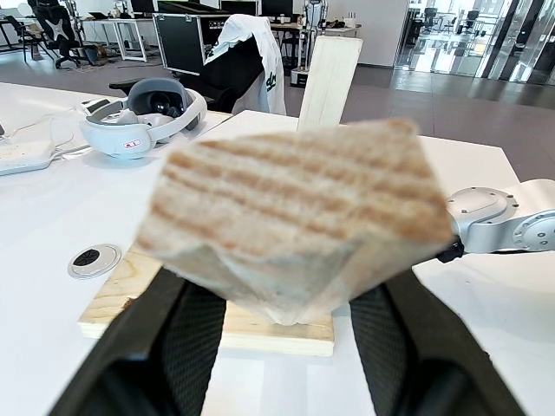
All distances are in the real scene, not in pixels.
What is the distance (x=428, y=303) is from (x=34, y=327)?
363mm

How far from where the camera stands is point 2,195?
448 millimetres

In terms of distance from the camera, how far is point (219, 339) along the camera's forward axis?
0.085 m

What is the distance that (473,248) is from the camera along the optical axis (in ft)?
0.840

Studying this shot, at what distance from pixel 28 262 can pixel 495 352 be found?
0.541 meters

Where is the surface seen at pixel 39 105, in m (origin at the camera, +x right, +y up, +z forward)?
(-0.776, 0.388, 0.829)

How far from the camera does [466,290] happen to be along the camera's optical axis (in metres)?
0.309

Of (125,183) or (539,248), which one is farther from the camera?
(125,183)

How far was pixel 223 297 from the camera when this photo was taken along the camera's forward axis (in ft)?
0.257

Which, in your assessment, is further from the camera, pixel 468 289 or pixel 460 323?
pixel 468 289

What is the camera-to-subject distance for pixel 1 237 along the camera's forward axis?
367mm

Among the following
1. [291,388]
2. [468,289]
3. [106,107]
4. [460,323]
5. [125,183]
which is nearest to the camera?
[460,323]

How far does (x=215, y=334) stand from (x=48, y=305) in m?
0.314

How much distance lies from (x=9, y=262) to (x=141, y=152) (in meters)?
0.291

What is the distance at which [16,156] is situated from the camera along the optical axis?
506 mm

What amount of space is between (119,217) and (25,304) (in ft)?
0.518

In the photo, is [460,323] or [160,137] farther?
[160,137]

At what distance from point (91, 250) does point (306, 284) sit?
382 mm

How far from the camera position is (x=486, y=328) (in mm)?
273

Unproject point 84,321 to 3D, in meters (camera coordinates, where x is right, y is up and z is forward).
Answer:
(-0.185, -0.088, 0.245)

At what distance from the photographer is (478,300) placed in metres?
0.300

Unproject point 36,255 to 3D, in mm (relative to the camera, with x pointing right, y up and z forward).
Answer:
(-320, -36, 341)

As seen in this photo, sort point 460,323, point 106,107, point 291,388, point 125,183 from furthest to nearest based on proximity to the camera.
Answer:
point 106,107
point 125,183
point 291,388
point 460,323
